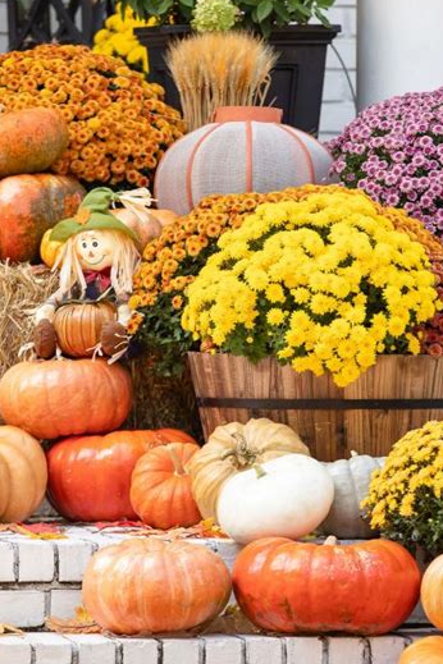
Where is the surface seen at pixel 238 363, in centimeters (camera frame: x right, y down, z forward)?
(4, 8, 705)

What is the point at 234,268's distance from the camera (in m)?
7.11

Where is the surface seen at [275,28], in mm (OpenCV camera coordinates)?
(192, -1069, 9668)

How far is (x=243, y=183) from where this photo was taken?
8542mm

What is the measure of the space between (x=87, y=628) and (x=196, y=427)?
2.12 m

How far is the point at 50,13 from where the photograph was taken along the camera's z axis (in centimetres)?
1081

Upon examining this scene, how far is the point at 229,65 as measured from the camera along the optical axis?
899 centimetres

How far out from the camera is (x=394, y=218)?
761 centimetres

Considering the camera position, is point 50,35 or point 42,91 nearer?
point 42,91

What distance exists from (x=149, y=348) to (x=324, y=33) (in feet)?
7.30

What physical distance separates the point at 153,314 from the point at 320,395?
0.79 meters

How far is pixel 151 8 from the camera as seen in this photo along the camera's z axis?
32.3 ft

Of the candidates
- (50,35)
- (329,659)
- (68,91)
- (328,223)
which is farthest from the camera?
(50,35)

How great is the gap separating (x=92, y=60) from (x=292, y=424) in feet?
8.52

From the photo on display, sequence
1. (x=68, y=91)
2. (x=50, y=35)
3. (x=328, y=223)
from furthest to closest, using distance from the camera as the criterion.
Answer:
(x=50, y=35), (x=68, y=91), (x=328, y=223)

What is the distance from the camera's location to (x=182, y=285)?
24.7 ft

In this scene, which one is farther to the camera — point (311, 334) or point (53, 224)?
point (53, 224)

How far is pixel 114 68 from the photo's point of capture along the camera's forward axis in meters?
9.33

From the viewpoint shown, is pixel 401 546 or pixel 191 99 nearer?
pixel 401 546

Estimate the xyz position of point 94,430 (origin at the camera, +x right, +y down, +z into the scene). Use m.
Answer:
(-0.34, 0.27, 7.42)

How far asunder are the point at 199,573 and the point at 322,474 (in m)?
0.61

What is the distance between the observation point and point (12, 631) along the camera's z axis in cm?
603

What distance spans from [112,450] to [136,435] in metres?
0.12
